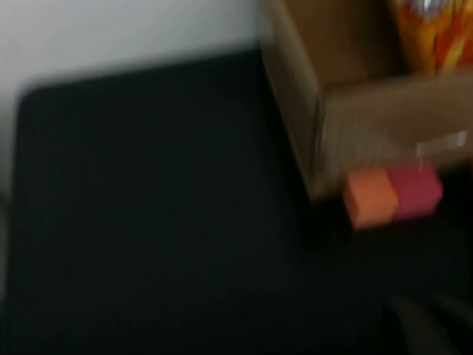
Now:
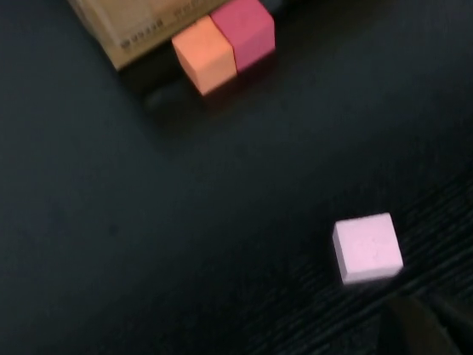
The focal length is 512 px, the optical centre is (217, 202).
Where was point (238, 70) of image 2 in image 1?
[394, 220]
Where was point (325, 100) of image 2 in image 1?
[467, 276]
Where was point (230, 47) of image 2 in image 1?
[396, 199]
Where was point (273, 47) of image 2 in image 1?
[431, 213]
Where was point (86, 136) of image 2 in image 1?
[240, 226]
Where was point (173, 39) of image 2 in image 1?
[348, 176]
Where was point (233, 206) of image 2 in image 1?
[354, 341]
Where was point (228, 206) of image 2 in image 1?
[349, 339]
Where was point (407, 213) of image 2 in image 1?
out of view
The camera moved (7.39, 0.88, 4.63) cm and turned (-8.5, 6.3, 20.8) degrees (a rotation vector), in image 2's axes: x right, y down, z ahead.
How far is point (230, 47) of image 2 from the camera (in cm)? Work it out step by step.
Match in image 1: (396, 199)
Lens distortion: small
Corrected for the turn = (396, 199) rotated by (8.5, -6.3, -20.8) degrees = (313, 72)
Parallax in x = 313 - 230 = 83 px
Pixels from centre = 313 - 217 = 96 px
Depth = (focal length * move right - pixels from centre * move ahead) / parallax = (512 * 7.39 - 96 * 4.63) / 83 = (3783.68 - 444.48) / 83 = 3339.2 / 83 = 40.2 cm
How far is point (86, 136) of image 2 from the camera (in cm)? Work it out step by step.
Match in image 1: (240, 226)
Lens distortion: small
Corrected for the turn = (240, 226) rotated by (8.5, -6.3, -20.8) degrees = (178, 152)
Parallax in x = 178 - 86 = 92 px
Pixels from centre = 178 - 217 = -39 px
Depth = (focal length * move right - pixels from centre * move ahead) / parallax = (512 * 7.39 - (-39) * 4.63) / 92 = (3783.68 - (-180.57)) / 92 = 3964.25 / 92 = 43.1 cm
